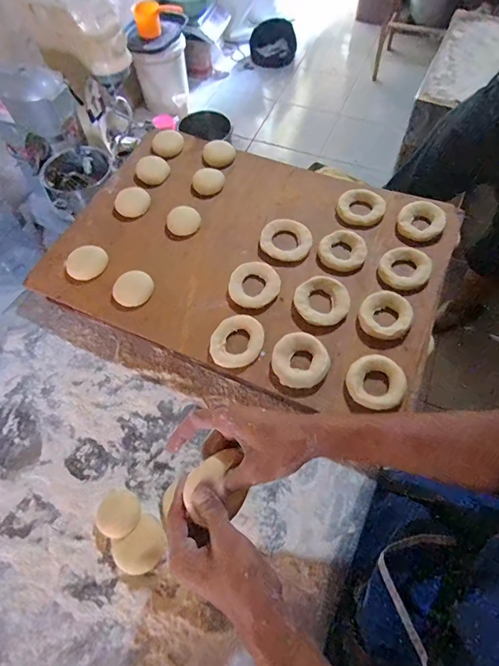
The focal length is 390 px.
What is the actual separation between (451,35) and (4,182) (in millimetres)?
1942

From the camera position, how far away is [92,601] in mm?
453

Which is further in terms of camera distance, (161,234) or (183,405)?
(161,234)

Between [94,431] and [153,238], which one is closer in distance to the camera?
[94,431]

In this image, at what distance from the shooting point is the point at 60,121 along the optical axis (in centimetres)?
150.1

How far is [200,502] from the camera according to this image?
37.1 centimetres

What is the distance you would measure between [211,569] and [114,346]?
1.230ft

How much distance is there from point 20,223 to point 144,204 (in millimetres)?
1449

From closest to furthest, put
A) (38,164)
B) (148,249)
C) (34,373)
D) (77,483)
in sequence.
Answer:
1. (77,483)
2. (34,373)
3. (148,249)
4. (38,164)

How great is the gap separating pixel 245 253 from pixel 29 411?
1.324 ft

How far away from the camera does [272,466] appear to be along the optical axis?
1.162 ft

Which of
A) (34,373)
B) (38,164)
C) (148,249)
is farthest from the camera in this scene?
(38,164)

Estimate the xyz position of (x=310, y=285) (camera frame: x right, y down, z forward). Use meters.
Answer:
(0.091, -0.071, 0.587)

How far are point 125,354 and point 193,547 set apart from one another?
1.076ft

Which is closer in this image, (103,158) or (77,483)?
(77,483)

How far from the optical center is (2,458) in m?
0.537

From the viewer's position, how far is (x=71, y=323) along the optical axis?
2.099 ft

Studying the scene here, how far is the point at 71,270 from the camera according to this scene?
2.049 feet

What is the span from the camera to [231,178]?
0.715 meters

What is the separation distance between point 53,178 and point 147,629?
180.6 cm

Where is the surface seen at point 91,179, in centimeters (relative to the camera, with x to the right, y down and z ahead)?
(-73.2, -71.1, 181.7)

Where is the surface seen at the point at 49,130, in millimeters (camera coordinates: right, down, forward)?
(-786, -797, 1544)

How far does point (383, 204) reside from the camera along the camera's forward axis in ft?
2.155
